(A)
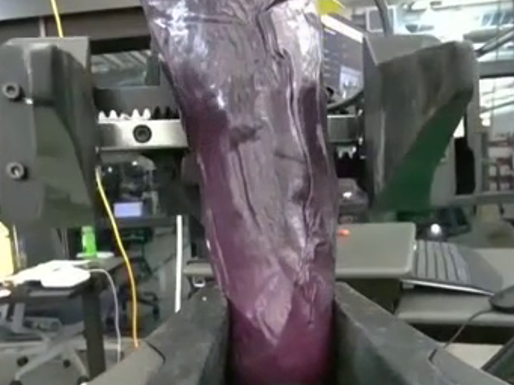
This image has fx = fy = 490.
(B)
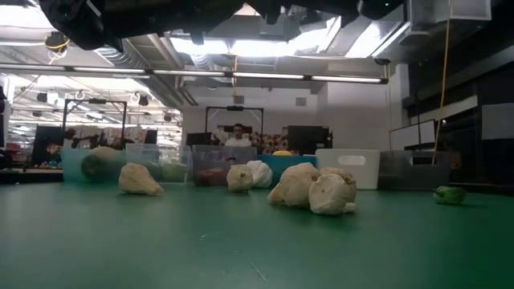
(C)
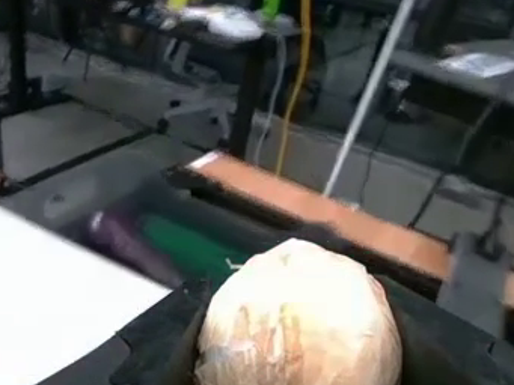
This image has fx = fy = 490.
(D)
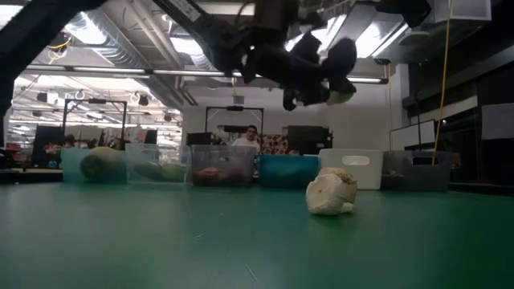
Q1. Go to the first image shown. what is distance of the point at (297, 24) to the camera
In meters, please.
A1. 0.09 metres

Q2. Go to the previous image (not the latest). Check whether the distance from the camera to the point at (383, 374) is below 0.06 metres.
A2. no

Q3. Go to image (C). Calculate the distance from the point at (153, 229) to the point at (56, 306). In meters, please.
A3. 0.17 metres

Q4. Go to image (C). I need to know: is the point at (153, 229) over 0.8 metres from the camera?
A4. no

